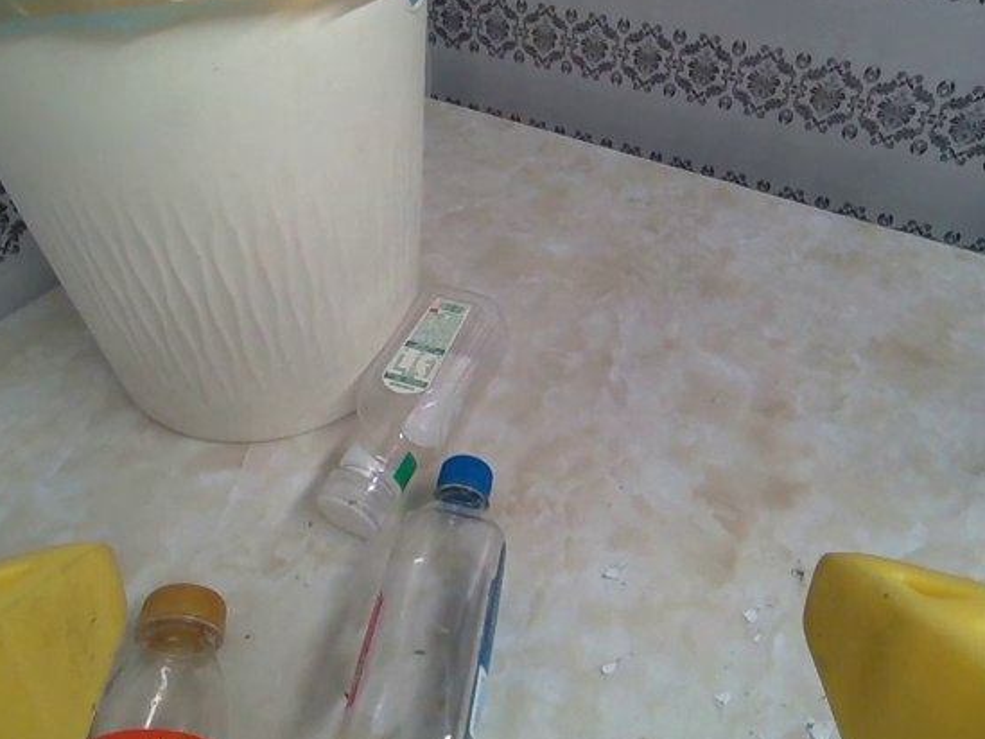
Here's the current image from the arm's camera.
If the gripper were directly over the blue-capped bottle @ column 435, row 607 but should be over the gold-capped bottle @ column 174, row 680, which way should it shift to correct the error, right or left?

Left

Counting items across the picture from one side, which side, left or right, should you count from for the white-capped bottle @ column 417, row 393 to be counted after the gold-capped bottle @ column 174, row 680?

Left

